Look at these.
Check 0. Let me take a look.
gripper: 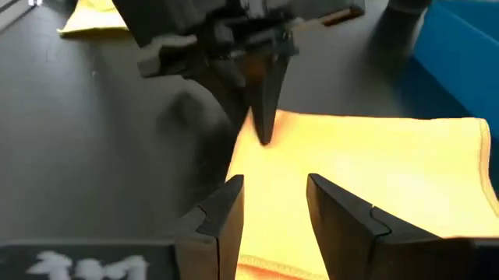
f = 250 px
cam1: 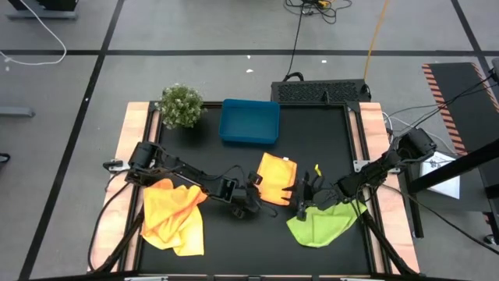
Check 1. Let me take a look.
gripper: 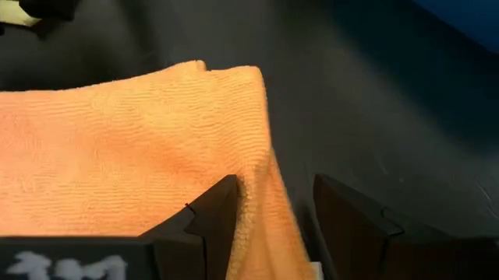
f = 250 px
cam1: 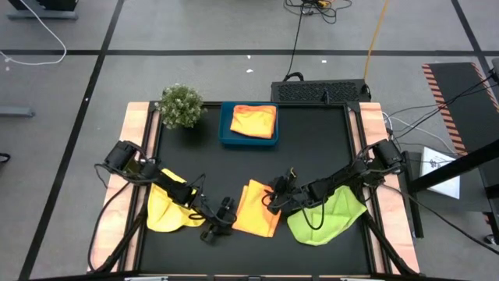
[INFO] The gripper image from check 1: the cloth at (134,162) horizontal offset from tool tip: left 7.1 centimeters
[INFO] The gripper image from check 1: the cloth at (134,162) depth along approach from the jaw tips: 2.2 centimeters
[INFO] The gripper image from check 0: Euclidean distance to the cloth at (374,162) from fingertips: 12.7 centimeters
